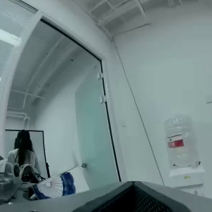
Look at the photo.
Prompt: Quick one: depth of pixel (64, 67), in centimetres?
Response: Depth: 272.7 centimetres.

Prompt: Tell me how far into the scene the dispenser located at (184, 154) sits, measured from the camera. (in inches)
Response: Roughly 24.8 inches from the viewpoint.

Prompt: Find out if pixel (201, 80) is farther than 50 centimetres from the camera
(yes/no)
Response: yes

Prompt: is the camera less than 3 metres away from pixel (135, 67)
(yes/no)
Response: yes

